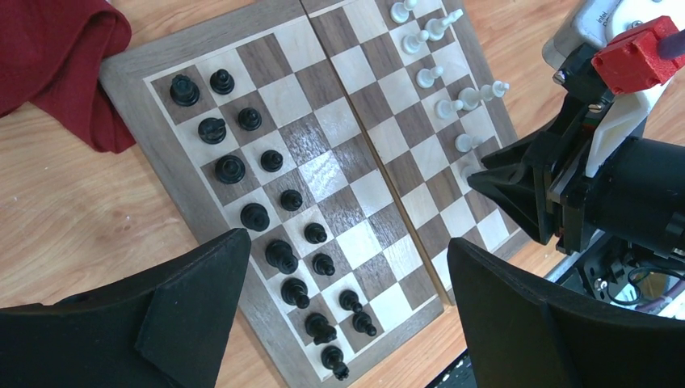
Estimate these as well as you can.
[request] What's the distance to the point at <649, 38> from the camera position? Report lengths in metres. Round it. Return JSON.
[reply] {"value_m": 0.11}
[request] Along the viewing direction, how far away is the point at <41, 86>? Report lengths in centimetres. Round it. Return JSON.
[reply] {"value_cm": 19}
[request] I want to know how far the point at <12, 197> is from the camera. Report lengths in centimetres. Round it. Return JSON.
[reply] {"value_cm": 22}
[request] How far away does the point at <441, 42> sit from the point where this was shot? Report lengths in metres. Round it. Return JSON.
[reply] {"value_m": 0.30}
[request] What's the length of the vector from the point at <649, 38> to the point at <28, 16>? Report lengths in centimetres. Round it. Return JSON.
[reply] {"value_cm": 29}
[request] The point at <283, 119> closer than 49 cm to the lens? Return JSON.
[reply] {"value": true}
